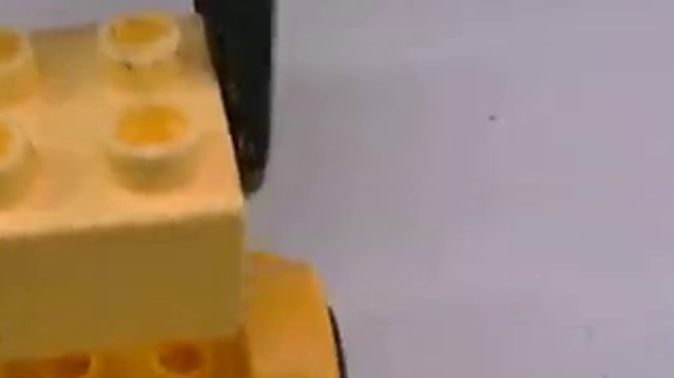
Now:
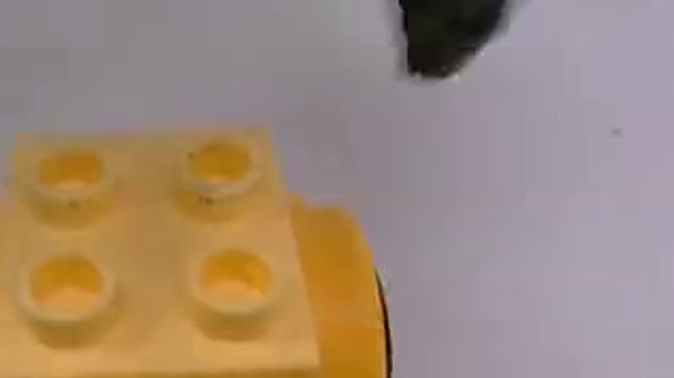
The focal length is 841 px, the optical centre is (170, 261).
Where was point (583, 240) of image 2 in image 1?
[470, 219]
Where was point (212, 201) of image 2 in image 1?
moved
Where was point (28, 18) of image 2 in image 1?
out of view
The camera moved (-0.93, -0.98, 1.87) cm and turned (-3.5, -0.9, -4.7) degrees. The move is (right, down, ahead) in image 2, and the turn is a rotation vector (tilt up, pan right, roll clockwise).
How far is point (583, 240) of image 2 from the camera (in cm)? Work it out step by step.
Match in image 1: (470, 219)
Lens distortion: small
Without the rotation = (470, 219) rotated by (3.5, 0.9, 4.7) degrees = (491, 193)
Disparity in x = 491 - 583 = -92 px
Pixels from centre = 491 - 170 = 321 px
Depth = (focal length * move right - pixels from centre * move ahead) / disparity = (841 * (-0.93) - 321 * 1.87) / (-92) = (-782.13 - 600.27) / (-92) = -1382.4 / (-92) = 15.0 cm
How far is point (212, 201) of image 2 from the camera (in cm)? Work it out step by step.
Match in image 1: it moved, so can't triangulate
Estimated depth ~ 8.8 cm
